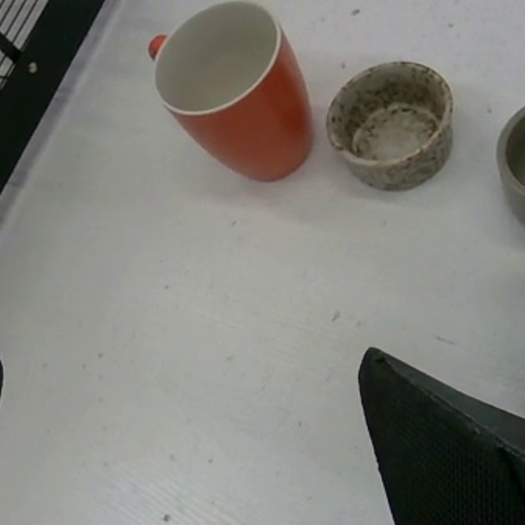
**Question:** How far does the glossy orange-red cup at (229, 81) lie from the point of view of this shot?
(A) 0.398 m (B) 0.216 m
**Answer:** A

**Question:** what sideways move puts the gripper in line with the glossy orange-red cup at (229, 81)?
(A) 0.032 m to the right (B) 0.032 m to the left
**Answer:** A

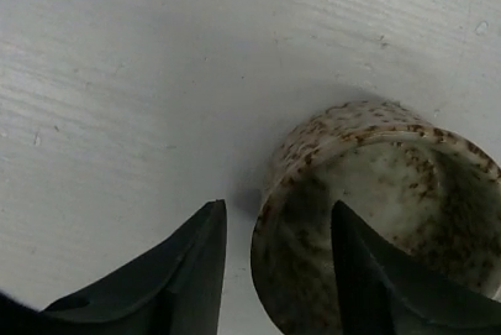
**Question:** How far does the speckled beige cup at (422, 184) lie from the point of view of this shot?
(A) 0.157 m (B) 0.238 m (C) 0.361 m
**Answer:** A

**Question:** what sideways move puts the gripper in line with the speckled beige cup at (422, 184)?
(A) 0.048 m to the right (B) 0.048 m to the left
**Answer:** A

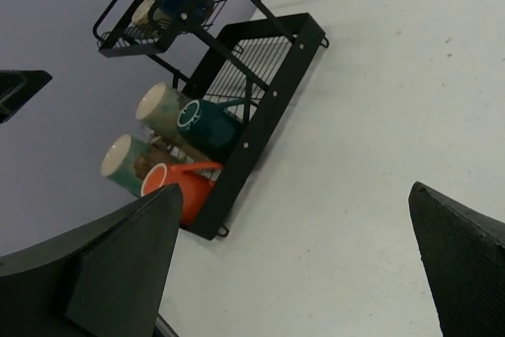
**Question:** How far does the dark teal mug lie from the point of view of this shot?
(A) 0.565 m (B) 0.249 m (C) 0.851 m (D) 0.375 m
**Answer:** A

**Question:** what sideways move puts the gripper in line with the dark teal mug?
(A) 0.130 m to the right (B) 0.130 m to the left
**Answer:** B

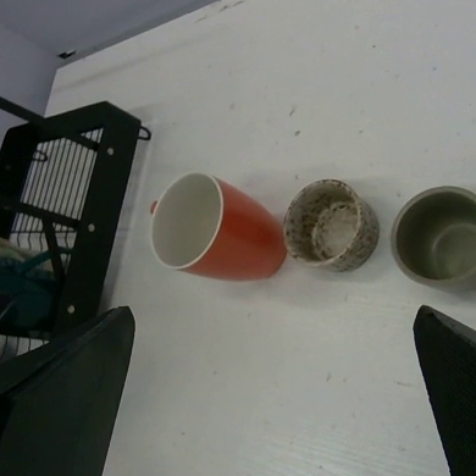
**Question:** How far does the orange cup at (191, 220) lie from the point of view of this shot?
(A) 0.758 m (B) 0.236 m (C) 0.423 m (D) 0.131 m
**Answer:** C

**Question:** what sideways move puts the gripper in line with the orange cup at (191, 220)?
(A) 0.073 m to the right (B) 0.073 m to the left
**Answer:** B

